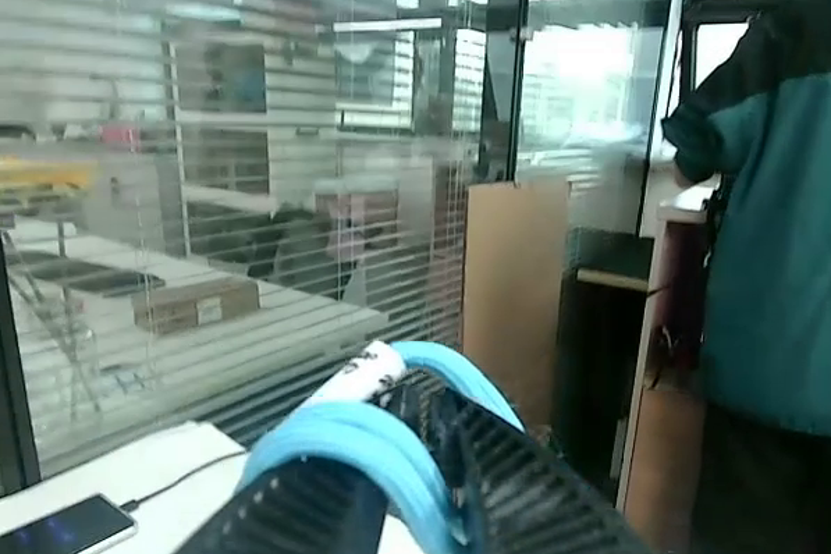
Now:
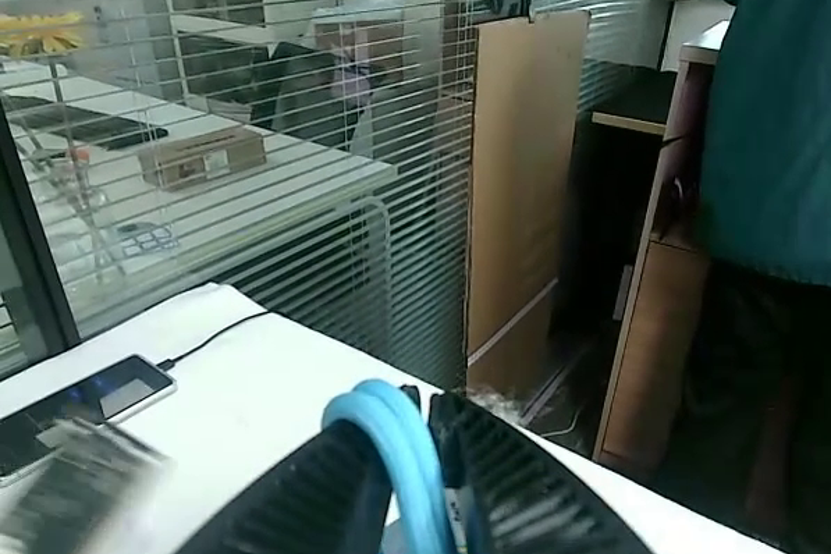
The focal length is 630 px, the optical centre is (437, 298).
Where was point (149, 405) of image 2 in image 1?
[104, 549]
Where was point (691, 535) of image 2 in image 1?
out of view
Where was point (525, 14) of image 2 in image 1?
[511, 179]
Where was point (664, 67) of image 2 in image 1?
[642, 233]
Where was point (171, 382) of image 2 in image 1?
[132, 523]
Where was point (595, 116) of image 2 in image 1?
[580, 274]
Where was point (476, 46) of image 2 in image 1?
[466, 208]
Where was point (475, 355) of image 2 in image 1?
hidden
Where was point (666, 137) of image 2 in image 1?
[650, 288]
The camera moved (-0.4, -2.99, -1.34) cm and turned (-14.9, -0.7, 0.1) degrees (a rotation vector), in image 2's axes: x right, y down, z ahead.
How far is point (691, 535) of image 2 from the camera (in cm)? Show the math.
In image 1: out of view, so can't triangulate
Depth by eye ≈ 49.0 cm
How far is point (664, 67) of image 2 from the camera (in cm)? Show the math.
In image 1: (642, 233)
Lens distortion: small
Without the rotation = (642, 233) rotated by (14.9, 0.7, -0.1) degrees = (664, 58)
Shift in y = 58 − 67 = -9 px, too small to triangulate
Depth by eye ≈ 187.3 cm
